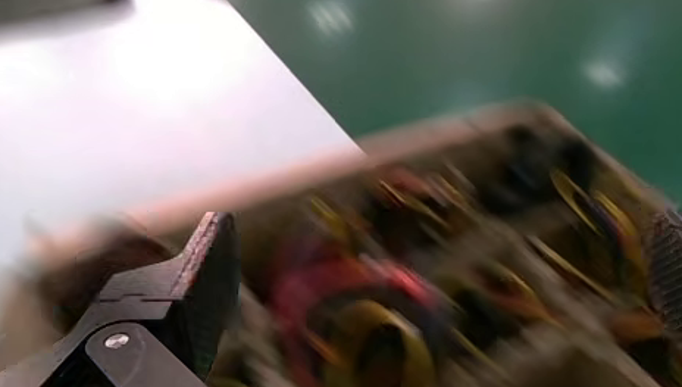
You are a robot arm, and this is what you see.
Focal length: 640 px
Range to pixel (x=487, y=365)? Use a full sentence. As far as I can tell, pixel (x=487, y=365) is 14.0in from the camera.
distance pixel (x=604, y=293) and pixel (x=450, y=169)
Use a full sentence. The estimated distance from pixel (x=450, y=169) to pixel (x=604, y=293) is 5.5in.
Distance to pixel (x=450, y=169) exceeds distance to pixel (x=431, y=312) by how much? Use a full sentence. Relative to the camera, pixel (x=450, y=169) is deeper than pixel (x=431, y=312) by 4.7in.
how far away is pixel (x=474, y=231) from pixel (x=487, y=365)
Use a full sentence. The distance from pixel (x=487, y=365) to pixel (x=474, y=231) is 3.8in.
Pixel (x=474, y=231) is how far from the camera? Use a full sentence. The range from the camera to pixel (x=474, y=231) is 16.6in.
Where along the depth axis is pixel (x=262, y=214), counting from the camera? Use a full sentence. From where the picture was taken, pixel (x=262, y=214) is about 16.6in away.
